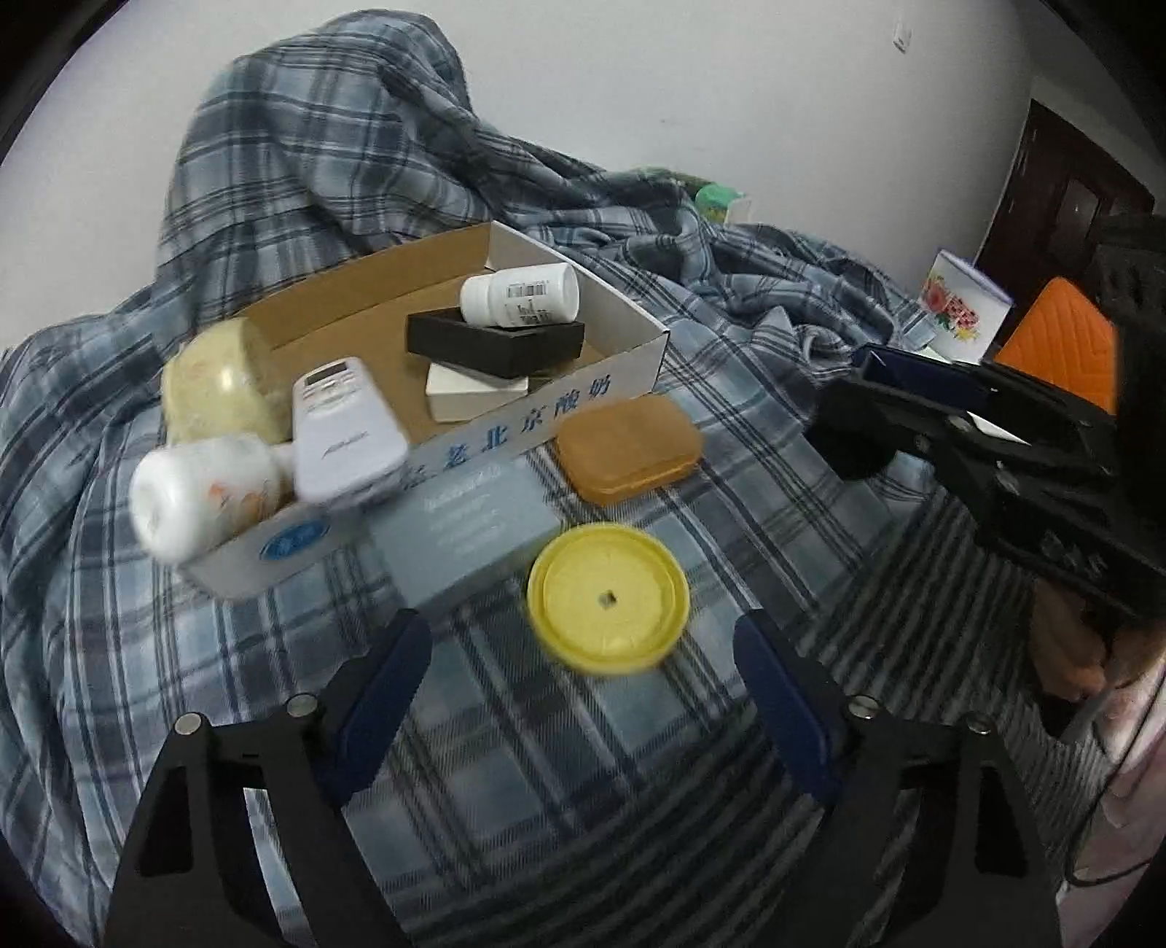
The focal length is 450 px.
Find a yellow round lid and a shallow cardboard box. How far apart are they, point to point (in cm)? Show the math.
Yellow round lid: at (605, 591), depth ≈ 16.1 cm
Shallow cardboard box: at (354, 308), depth ≈ 26.2 cm
Offset across the image ≈ 23.2 cm
Depth offset = 26.2 - 16.1 = 10.1 cm
Total distance = sqrt(offset across the image^2 + depth offset^2) = sqrt(23.2^2 + 10.1^2) = 25.3 cm
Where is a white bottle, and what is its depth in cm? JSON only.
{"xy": [208, 488], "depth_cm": 10.6}
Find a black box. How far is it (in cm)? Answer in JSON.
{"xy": [503, 354], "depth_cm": 19.0}
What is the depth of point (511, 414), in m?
0.176
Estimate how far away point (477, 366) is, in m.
0.197
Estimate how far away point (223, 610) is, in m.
0.142
